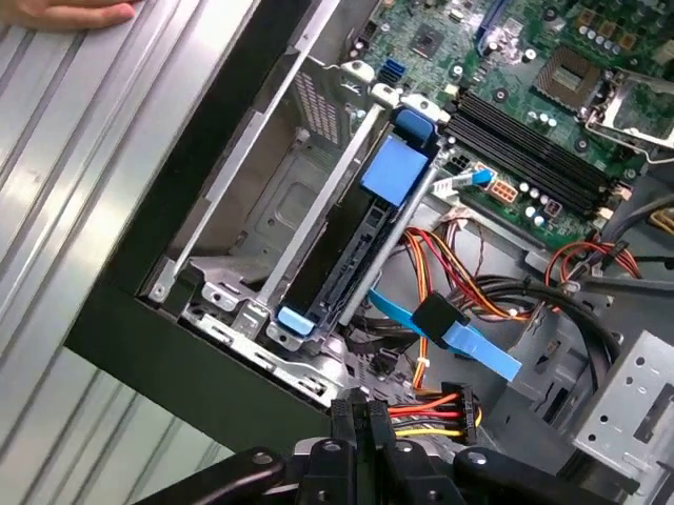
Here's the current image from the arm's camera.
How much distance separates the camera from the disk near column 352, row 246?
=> 7.7 inches.
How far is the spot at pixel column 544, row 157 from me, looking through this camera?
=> 12.6 inches.
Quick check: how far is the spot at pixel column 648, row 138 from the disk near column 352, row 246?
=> 10.3 inches.
